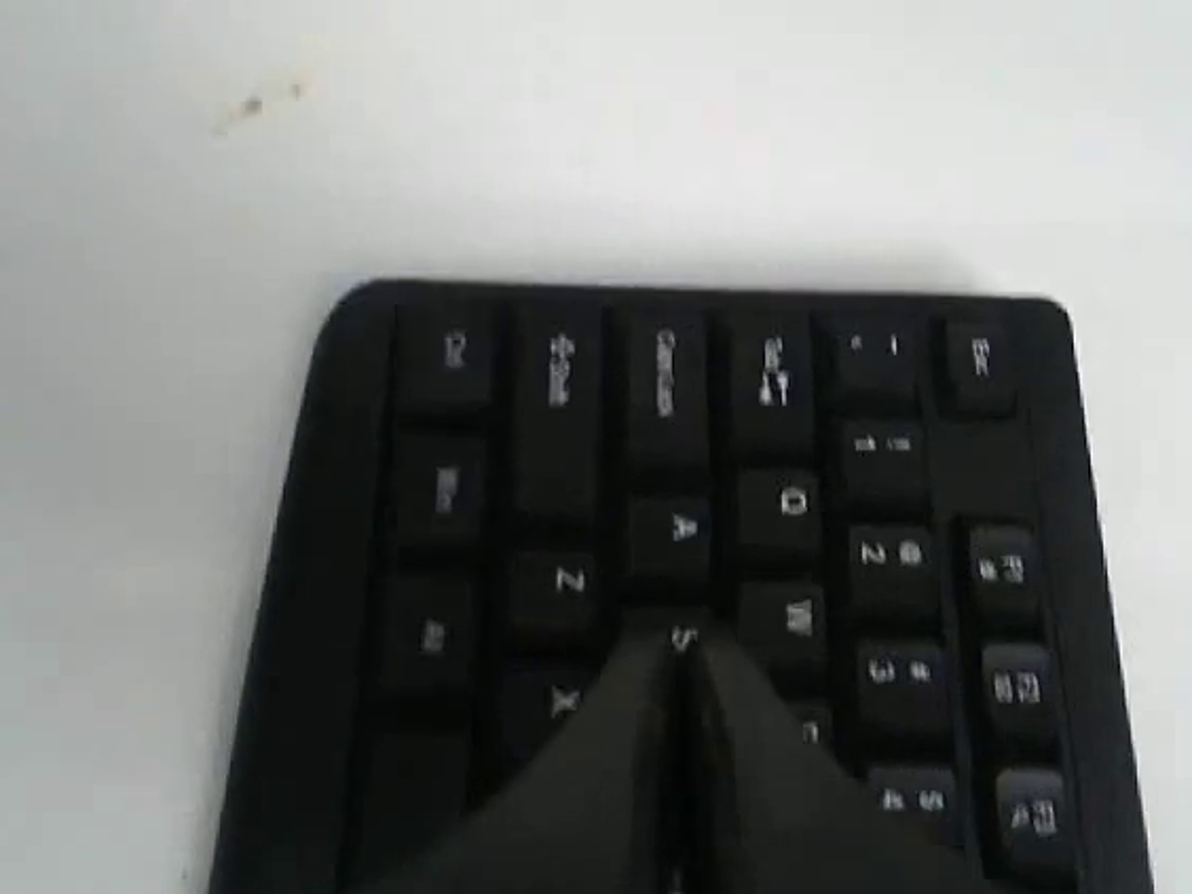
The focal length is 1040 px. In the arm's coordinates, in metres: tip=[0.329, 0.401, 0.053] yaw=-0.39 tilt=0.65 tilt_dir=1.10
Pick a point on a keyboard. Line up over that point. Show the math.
Keyboard: pixel (537, 474)
Going straight down, the gripper lands at: (642, 763)
Offset right in the picture ≈ -0.020 m
Offset up in the picture ≈ 0.047 m
Picture right, in the arm's axes = (cos(yaw), sin(yaw)) = (cos(-0.39), sin(-0.39)) = (0.925, -0.380)
Picture up, in the arm's axes = (-sin(yaw), cos(yaw)) = (0.380, 0.925)
Move = offset right × picture right + offset up × picture up = -0.020 × (0.925, -0.380) + 0.047 × (0.380, 0.925) = (-0.001, 0.051) m
Target = tip + move = (0.329, 0.401) + (-0.001, 0.051) = (0.328, 0.452) m
Length of the move = √((-0.001)² + 0.051²) = 0.051 m
Lined up already (within 0.02 m)? 0.051 ≥ 0.02, so no
